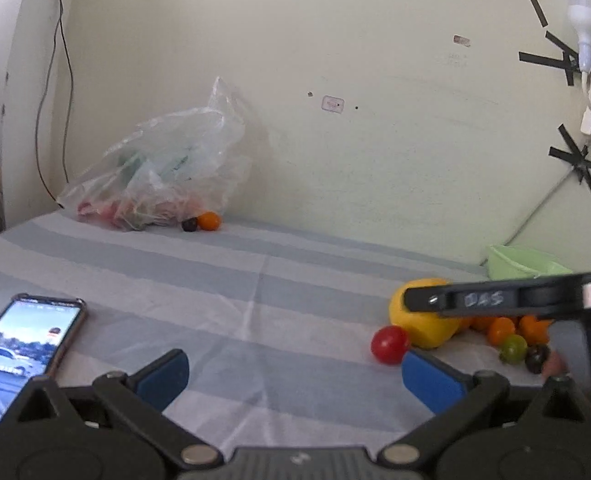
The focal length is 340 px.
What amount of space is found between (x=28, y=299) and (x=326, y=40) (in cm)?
54.0

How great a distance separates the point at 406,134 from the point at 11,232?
62.3 centimetres

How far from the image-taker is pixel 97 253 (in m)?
0.346

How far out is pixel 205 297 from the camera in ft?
0.982

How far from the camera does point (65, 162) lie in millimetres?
586

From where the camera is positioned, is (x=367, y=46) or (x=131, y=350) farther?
(x=367, y=46)

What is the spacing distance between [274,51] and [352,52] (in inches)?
5.05

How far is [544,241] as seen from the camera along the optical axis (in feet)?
1.804

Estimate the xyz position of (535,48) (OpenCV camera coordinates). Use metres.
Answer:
(0.440, -0.373, 0.443)

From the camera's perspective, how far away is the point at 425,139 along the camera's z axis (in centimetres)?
52.7

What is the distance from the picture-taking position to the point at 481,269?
54.7 cm

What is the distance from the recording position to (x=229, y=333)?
25.3 centimetres

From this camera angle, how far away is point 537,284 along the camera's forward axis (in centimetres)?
15.1

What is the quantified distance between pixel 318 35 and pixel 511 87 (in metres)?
0.348

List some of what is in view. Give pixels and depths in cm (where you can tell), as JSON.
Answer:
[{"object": "dark fruit", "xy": [189, 224], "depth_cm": 46.9}, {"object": "yellow fruit", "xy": [425, 330], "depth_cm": 24.9}, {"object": "clear plastic bag", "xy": [163, 169]}, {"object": "lit phone", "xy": [4, 366]}]

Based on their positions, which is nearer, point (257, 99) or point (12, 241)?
point (12, 241)

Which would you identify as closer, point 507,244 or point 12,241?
point 12,241

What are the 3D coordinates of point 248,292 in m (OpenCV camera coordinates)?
(-0.044, 0.050, 0.319)
